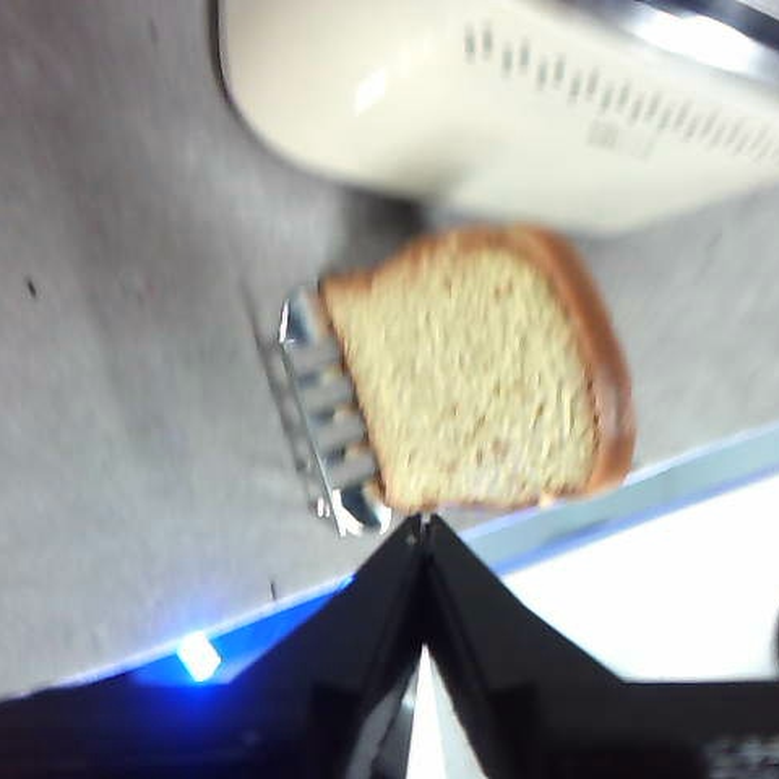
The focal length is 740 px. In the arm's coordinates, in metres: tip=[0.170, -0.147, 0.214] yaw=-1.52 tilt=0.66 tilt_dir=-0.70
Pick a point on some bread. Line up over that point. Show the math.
Bread: at (484, 364)
Going straight down, the gripper lands at: (193, 509)
Error right in the picture ≈ 0.090 m
Error up in the picture ≈ 0.056 m
Picture right, in the arm's axes = (cos(yaw), sin(yaw)) = (cos(-1.52), sin(-1.52)) = (0.051, -0.999)
Picture up, in the arm's axes = (-sin(yaw), cos(yaw)) = (0.999, 0.051)
Move = error right · picture right + error up · picture up = 0.090 · (0.051, -0.999) + 0.056 · (0.999, 0.051) = (0.061, -0.087) m
Target = tip + move = (0.170, -0.147) + (0.061, -0.087) = (0.231, -0.234) m
Distance to move = √(0.061² + (-0.087)²) = 0.106 m
Lined up before the move (within 0.02 m)? 0.106 ≥ 0.02, so no
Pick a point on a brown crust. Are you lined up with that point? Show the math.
Brown crust: at (534, 244)
Going straight down, the gripper lands at: (193, 509)
Error right in the picture ≈ 0.094 m
Error up in the picture ≈ 0.095 m
Picture right, in the arm's axes = (cos(yaw), sin(yaw)) = (cos(-1.52), sin(-1.52)) = (0.051, -0.999)
Picture up, in the arm's axes = (-sin(yaw), cos(yaw)) = (0.999, 0.051)
Move = error right · picture right + error up · picture up = 0.094 · (0.051, -0.999) + 0.095 · (0.999, 0.051) = (0.100, -0.089) m
Target = tip + move = (0.170, -0.147) + (0.100, -0.089) = (0.270, -0.236) m
Distance to move = √(0.100² + (-0.089)²) = 0.134 m
Lined up (within 0.02 m)? 0.134 ≥ 0.02, so no
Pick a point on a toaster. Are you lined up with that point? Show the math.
Toaster: at (599, 117)
Going straight down, the gripper lands at: (193, 509)
Error right in the picture ≈ 0.115 m
Error up in the picture ≈ 0.141 m
Picture right, in the arm's axes = (cos(yaw), sin(yaw)) = (cos(-1.52), sin(-1.52)) = (0.051, -0.999)
Picture up, in the arm's axes = (-sin(yaw), cos(yaw)) = (0.999, 0.051)
Move = error right · picture right + error up · picture up = 0.115 · (0.051, -0.999) + 0.141 · (0.999, 0.051) = (0.147, -0.108) m
Target = tip + move = (0.170, -0.147) + (0.147, -0.108) = (0.317, -0.255) m
Distance to move = √(0.147² + (-0.108)²) = 0.182 m
Lined up (within 0.02 m)? 0.182 ≥ 0.02, so no
